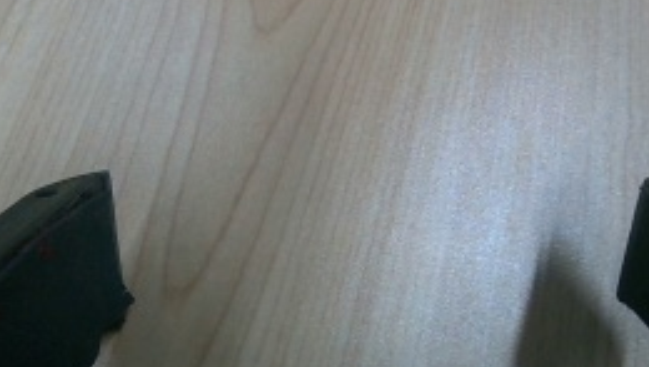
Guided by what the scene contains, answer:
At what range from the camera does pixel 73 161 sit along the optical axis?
0.11m

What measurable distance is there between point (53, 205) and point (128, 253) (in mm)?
29

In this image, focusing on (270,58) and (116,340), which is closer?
(116,340)

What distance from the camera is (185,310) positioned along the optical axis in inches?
3.84

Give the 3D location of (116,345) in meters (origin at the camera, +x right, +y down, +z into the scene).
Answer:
(-0.037, 0.029, 0.095)

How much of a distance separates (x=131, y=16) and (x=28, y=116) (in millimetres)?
31

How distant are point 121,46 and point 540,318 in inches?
3.98

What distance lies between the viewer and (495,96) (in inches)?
4.60

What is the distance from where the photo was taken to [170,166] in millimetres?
107

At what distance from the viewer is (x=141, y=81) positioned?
0.371 ft

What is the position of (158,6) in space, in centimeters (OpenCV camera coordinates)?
(-3.7, -3.9, 12.0)

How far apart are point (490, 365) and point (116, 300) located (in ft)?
0.22

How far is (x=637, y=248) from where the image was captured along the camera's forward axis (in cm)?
8.6

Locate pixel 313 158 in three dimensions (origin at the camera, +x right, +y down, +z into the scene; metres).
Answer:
(-0.002, -0.005, 0.109)

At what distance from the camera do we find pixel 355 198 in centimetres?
10.7

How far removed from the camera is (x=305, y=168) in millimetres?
108

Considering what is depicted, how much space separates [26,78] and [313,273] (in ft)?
0.24

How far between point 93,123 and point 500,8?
93 mm

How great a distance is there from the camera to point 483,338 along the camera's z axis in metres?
0.10

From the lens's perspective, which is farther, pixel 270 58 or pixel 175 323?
pixel 270 58
